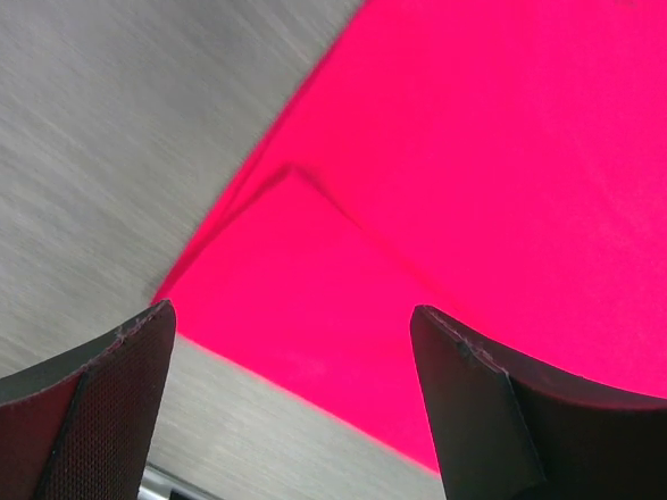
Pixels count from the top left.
Aligning the TCP with the red-pink cloth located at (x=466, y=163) requires a shift to the right.
Along where the gripper points, the separation between its tips and the red-pink cloth is 0.13 m.
